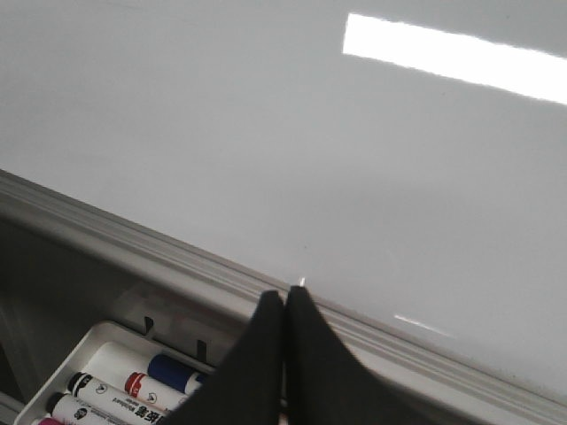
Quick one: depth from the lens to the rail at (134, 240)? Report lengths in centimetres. About 19.5 cm.
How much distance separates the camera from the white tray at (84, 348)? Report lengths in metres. About 0.289 m.
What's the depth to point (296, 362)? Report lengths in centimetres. About 8.7 cm.
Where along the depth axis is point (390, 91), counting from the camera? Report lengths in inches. About 7.5 in.
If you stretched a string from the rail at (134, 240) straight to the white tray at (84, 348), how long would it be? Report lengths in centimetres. About 14.0 cm.
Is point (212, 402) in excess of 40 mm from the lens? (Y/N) Y.
